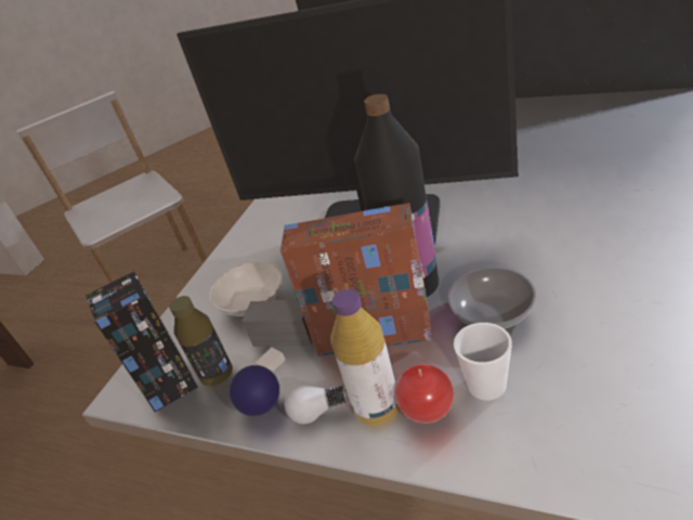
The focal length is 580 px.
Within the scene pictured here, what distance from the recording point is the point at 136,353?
2.488 feet

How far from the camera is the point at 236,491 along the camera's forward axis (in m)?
1.785

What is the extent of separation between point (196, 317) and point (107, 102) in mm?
2026

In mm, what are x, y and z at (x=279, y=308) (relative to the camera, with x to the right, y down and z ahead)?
(-99, 71, 852)

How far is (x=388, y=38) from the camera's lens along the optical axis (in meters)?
0.837

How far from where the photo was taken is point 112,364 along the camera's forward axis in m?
2.381

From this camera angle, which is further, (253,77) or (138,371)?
(253,77)

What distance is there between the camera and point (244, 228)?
115.9 centimetres

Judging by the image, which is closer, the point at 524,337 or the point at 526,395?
the point at 526,395

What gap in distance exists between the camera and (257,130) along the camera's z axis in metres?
0.976

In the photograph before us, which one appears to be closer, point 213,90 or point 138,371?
point 138,371

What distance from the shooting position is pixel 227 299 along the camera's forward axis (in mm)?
970

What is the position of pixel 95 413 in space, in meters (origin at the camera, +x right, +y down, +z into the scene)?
(-0.366, 0.224, 0.840)

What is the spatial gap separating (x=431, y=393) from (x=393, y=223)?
20.8cm

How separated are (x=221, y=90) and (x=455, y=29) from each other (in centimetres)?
38.3

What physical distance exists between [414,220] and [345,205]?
1.131ft

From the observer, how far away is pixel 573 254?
2.914 feet
